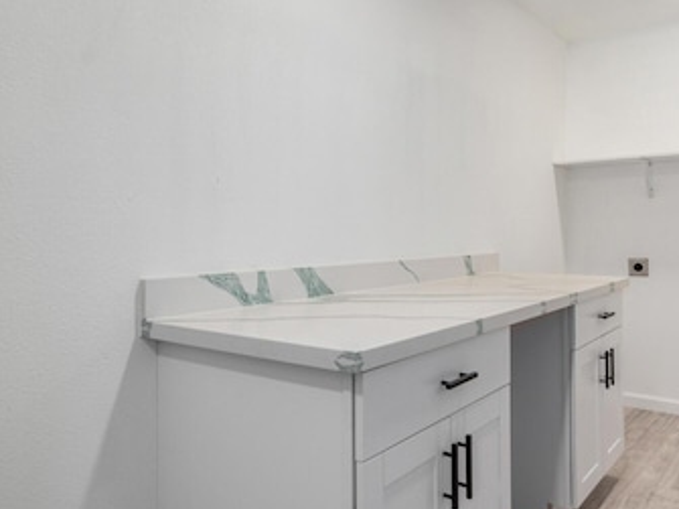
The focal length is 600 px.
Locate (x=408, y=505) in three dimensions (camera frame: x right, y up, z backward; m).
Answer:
(0.13, -0.48, -1.15)

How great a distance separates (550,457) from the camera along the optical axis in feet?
6.69

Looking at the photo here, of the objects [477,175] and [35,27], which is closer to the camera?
[35,27]

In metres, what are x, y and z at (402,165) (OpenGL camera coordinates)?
(0.23, 0.33, -2.22)

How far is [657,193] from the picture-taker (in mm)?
3429

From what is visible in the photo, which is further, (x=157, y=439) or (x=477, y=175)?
(x=477, y=175)

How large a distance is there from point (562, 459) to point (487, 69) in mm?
1726

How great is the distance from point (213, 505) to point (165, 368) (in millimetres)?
319

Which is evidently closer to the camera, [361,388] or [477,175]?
[361,388]

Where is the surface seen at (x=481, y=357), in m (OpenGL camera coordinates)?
(0.33, -0.24, -1.42)

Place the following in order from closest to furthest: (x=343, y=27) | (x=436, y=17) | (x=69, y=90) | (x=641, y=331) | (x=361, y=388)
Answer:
(x=361, y=388)
(x=69, y=90)
(x=343, y=27)
(x=436, y=17)
(x=641, y=331)

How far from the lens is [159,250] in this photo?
138cm

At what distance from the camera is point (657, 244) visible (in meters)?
3.45

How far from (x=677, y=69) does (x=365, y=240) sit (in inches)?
96.1

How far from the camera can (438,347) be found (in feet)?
4.01

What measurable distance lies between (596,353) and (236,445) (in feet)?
5.01

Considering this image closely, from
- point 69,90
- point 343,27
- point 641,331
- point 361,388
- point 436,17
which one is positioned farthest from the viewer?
point 641,331

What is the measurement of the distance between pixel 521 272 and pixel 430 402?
78.5 inches

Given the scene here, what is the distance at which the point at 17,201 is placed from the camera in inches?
44.3

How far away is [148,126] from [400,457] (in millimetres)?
896

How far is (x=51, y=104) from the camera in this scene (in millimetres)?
1177

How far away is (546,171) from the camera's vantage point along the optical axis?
343cm

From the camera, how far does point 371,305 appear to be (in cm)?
161
